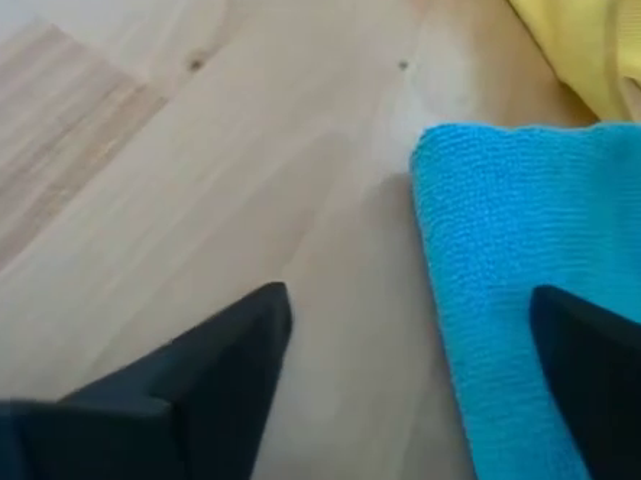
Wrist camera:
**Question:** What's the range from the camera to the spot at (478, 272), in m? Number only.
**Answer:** 0.111

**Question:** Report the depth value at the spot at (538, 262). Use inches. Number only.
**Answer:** 4.5

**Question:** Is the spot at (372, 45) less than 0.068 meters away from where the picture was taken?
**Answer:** no

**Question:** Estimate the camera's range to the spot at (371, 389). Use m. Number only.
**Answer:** 0.107

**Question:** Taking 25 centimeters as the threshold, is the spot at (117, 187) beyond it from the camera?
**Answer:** no

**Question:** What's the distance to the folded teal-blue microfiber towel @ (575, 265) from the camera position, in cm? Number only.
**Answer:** 11.6

